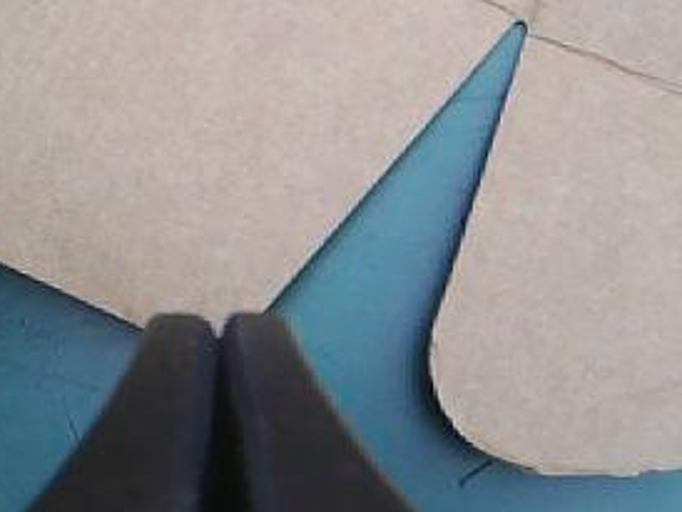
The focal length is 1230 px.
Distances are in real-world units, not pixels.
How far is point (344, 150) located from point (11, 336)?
81 millimetres

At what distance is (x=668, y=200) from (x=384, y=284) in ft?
0.206

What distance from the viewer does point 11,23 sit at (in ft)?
0.847

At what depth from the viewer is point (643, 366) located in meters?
0.268

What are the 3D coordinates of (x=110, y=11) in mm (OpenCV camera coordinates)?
(-50, -53, 261)

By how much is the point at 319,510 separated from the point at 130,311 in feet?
0.573

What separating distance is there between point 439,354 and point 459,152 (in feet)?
0.142

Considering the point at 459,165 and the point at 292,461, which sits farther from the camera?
the point at 459,165

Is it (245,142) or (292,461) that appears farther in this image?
(245,142)

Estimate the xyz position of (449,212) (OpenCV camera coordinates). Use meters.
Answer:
(0.023, -0.010, 0.269)

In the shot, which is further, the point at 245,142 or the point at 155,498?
the point at 245,142

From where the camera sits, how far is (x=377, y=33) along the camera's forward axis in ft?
0.875

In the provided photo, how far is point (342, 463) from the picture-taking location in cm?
9.3

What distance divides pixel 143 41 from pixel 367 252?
66mm

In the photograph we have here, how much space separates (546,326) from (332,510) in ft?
0.606

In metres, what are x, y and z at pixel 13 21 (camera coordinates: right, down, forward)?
(-0.071, -0.051, 0.258)

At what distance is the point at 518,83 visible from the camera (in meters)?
0.272

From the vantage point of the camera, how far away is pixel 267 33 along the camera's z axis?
0.264 meters

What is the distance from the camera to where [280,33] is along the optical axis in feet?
0.867

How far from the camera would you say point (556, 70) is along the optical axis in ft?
0.894

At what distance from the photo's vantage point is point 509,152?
10.64 inches
